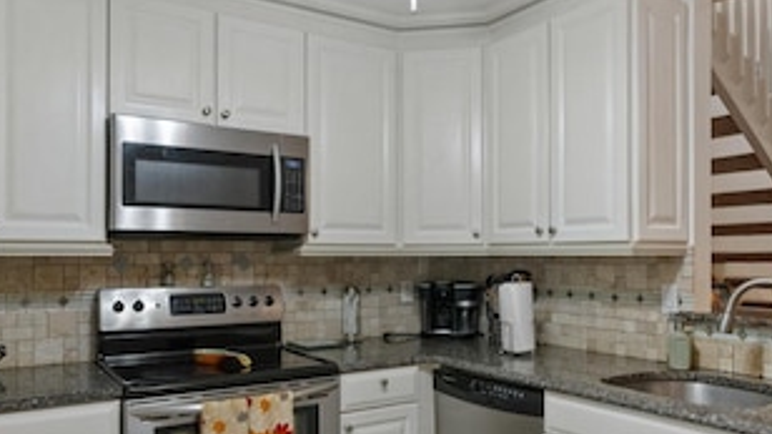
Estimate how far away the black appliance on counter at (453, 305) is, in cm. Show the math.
Endpoints: (416, 298), (484, 298)
Physical span ≈ 32.6 cm
Apparent span = 484 - 416 = 68 px
Focal length ≈ 680 px
Distance = focal length · physical span / apparent span = 680 · 32.6 / 68 = 326.0 cm
